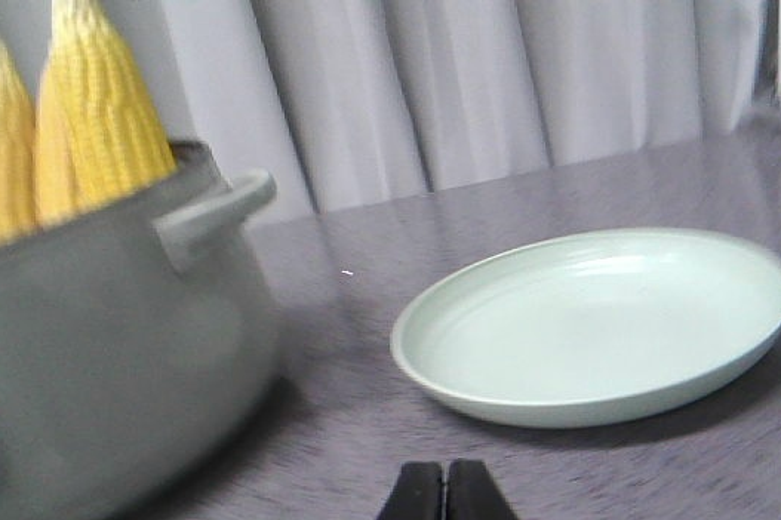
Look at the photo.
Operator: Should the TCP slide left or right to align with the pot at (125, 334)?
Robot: The pot at (125, 334)? left.
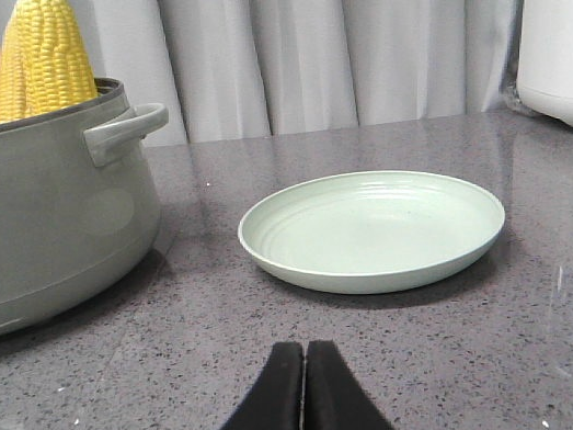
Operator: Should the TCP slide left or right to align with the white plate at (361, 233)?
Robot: The white plate at (361, 233)? right.
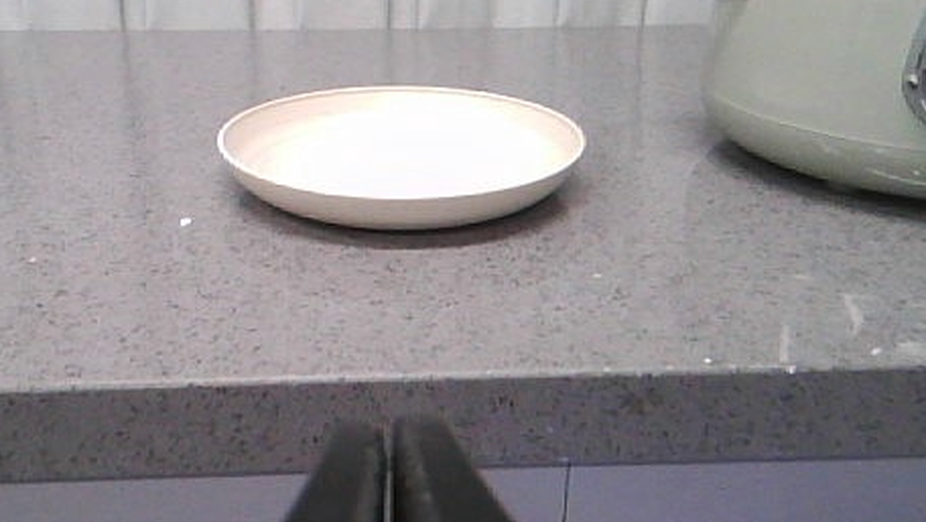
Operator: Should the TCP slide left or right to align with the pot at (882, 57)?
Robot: The pot at (882, 57)? right.
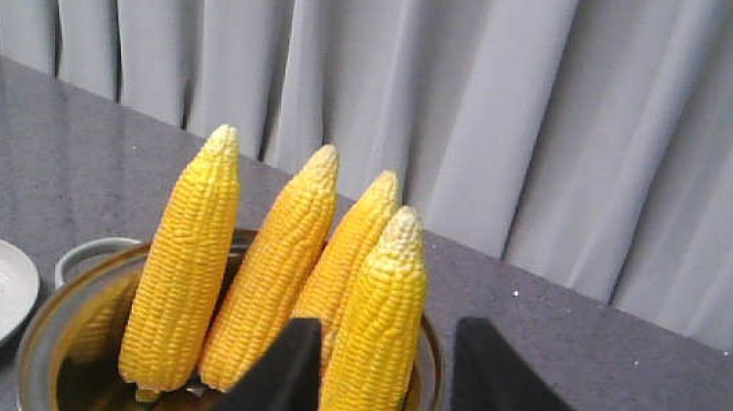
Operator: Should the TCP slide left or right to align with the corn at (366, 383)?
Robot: The corn at (366, 383)? left.
